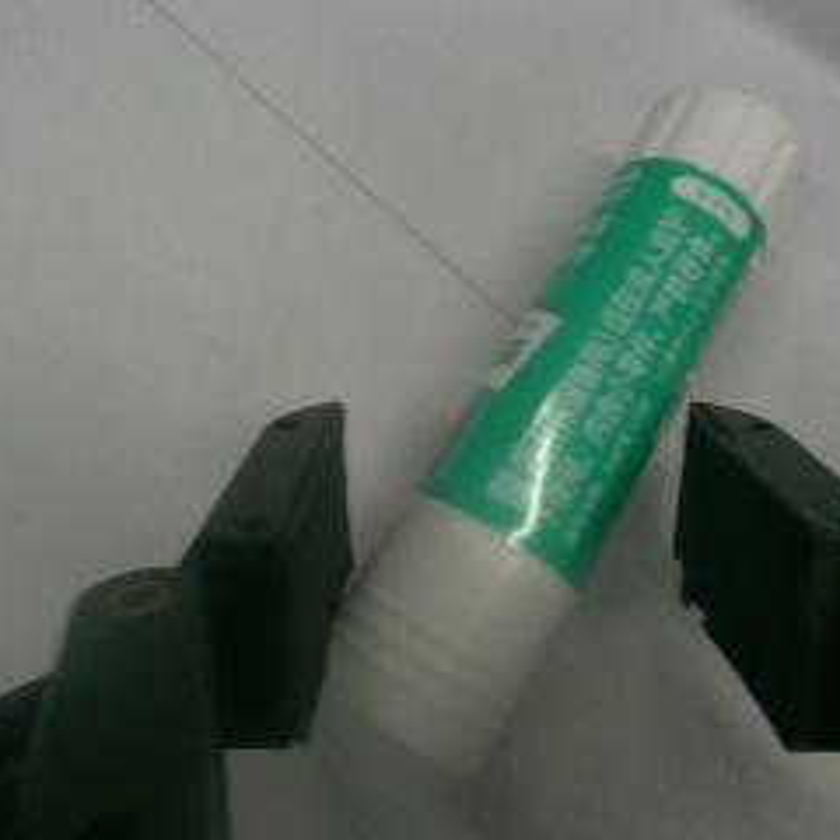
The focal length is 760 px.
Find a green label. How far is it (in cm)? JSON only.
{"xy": [544, 460], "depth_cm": 9.1}
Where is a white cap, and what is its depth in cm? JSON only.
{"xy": [456, 603], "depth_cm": 8.7}
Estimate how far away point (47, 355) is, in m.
0.124
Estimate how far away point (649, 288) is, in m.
0.096
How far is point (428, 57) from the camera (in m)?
0.137
